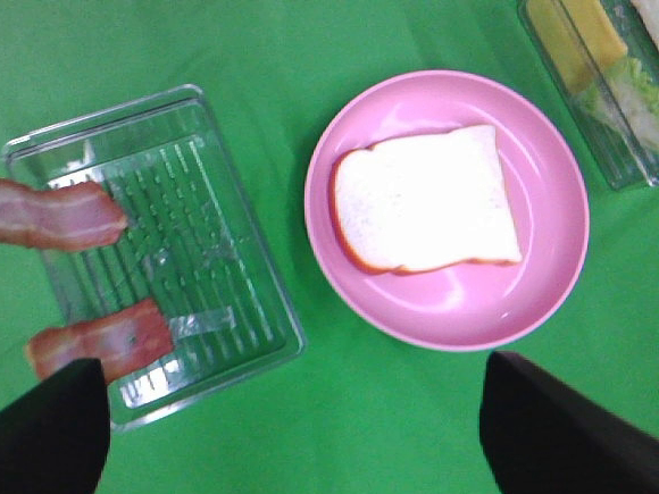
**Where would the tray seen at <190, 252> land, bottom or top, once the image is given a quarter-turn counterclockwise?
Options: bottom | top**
bottom

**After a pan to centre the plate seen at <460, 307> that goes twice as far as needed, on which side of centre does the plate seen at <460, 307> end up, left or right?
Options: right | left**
left

